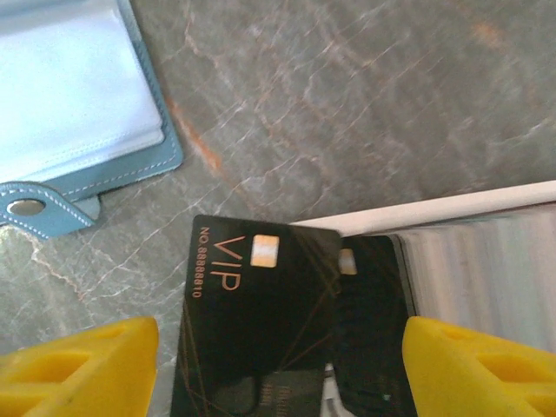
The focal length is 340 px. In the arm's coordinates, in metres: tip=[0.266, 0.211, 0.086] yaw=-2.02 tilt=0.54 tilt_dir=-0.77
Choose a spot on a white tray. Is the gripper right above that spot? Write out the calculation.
White tray: pixel (434, 210)
Going straight down, the gripper lands at: (268, 309)
Gap right in the picture: about 0.067 m
Gap up in the picture: about 0.034 m
Picture right, in the arm's axes = (cos(yaw), sin(yaw)) = (cos(-2.02), sin(-2.02)) = (-0.434, -0.901)
Picture up, in the arm's axes = (-sin(yaw), cos(yaw)) = (0.901, -0.434)
Move = gap right * picture right + gap up * picture up = 0.067 * (-0.434, -0.901) + 0.034 * (0.901, -0.434) = (0.002, -0.075) m
Goal = tip + move = (0.266, 0.211) + (0.002, -0.075) = (0.268, 0.136) m
Length of the move = sqrt(0.002^2 + (-0.075)^2) = 0.075 m
Lined up (within 0.02 m)? 0.075 >= 0.02, so no
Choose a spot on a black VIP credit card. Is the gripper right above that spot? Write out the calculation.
Black VIP credit card: pixel (252, 287)
Going straight down, the gripper lands at: (268, 309)
Gap right in the picture: about -0.006 m
Gap up in the picture: about 0.007 m
Picture right, in the arm's axes = (cos(yaw), sin(yaw)) = (cos(-2.02), sin(-2.02)) = (-0.434, -0.901)
Picture up, in the arm's axes = (-sin(yaw), cos(yaw)) = (0.901, -0.434)
Move = gap right * picture right + gap up * picture up = -0.006 * (-0.434, -0.901) + 0.007 * (0.901, -0.434) = (0.009, 0.002) m
Goal = tip + move = (0.266, 0.211) + (0.009, 0.002) = (0.275, 0.213) m
Length of the move = sqrt(0.009^2 + 0.002^2) = 0.009 m
Lined up (within 0.02 m)? 0.009 < 0.02, so yes
